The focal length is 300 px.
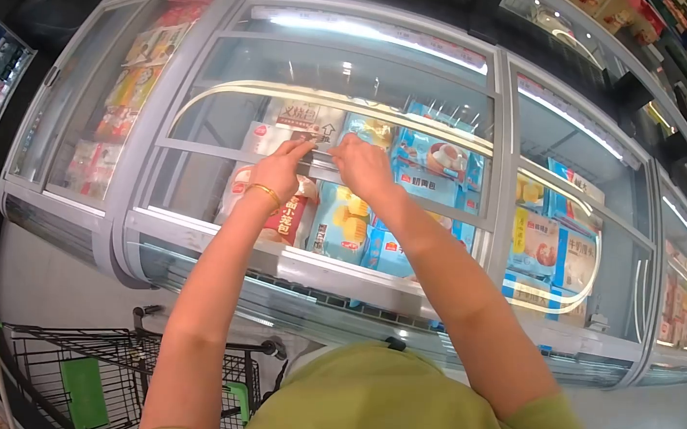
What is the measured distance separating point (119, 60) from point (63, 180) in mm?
673

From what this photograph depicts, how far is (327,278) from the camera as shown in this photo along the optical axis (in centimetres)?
48.2

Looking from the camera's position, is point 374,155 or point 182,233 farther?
point 182,233

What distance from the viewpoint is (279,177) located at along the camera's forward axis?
41.7cm

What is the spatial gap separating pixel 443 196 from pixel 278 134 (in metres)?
0.50

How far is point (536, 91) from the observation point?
0.66 meters

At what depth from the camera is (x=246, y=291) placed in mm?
614

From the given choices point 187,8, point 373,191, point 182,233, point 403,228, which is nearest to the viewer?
point 403,228

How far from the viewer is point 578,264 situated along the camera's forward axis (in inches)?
32.71

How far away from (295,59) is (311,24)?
1.139ft

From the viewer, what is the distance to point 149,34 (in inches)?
42.21

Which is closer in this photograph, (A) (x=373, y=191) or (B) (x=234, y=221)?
(B) (x=234, y=221)

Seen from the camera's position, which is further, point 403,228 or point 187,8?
point 187,8

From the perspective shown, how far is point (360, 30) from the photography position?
2.165 feet

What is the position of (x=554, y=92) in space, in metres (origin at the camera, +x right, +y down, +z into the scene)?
(0.614, -0.371, 0.648)

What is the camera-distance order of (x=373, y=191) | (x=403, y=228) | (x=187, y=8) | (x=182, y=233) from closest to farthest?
(x=403, y=228) < (x=373, y=191) < (x=182, y=233) < (x=187, y=8)

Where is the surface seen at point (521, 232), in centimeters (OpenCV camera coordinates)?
(58.1, 4.3, 84.5)

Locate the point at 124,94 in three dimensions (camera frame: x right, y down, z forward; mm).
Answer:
(-1003, -608, 1039)

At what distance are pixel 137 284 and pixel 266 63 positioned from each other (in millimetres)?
771

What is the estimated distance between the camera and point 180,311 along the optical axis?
0.27 m

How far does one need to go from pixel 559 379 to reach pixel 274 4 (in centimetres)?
132.9

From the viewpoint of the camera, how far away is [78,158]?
896 mm

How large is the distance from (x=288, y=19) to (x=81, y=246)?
0.80 meters
